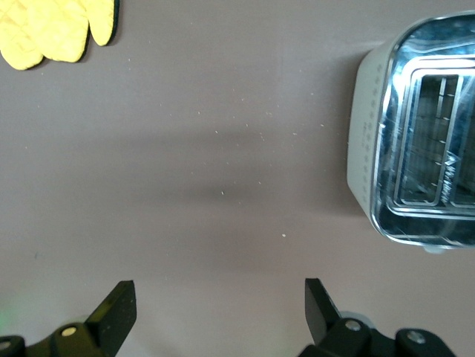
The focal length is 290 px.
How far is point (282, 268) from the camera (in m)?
0.572
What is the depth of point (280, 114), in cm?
49.7
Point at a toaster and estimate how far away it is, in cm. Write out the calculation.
Position in the image: (416, 141)
Opposite edges: (410, 24), (410, 244)
Apparent size = 244 − 24 = 220 px
Physical size ≈ 23.8 cm
Depth = focal length × physical size / apparent size = 290 × 23.8 / 220 = 31.4 cm
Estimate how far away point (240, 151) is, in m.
0.526
